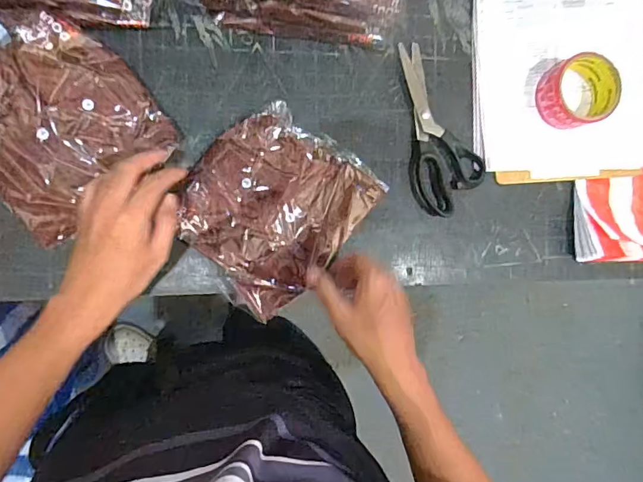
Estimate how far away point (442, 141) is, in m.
0.610
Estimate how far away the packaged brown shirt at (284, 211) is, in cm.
56.4
